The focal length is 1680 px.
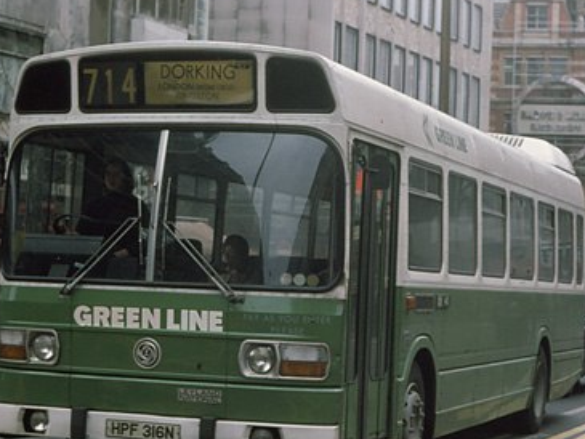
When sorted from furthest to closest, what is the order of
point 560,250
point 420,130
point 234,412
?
point 560,250 → point 420,130 → point 234,412

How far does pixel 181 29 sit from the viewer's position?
44965mm

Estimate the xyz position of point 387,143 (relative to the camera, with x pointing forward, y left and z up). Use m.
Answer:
(11.67, -0.65, 0.53)

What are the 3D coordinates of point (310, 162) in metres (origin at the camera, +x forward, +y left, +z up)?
(10.63, -0.11, 0.36)

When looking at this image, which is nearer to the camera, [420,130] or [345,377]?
[345,377]

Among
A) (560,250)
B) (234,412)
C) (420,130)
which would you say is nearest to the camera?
(234,412)

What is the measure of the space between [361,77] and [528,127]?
6876 cm

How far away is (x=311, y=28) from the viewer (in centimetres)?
6026

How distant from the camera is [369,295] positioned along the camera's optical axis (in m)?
11.2

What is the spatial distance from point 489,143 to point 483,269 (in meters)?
1.23

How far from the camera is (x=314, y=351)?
34.4 ft

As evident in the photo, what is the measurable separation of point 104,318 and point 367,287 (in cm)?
177

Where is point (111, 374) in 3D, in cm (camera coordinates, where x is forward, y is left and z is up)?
(1075, 116, -99)

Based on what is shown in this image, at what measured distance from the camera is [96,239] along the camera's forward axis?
10.8 metres

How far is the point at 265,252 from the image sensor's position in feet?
34.6

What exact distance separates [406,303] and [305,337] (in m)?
1.78

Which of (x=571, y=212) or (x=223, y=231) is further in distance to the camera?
(x=571, y=212)

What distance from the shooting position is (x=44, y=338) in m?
11.0

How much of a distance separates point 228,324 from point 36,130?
196 cm

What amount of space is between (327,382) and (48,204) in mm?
2195

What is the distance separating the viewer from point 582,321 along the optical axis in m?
20.5

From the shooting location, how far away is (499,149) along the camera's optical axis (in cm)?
1542
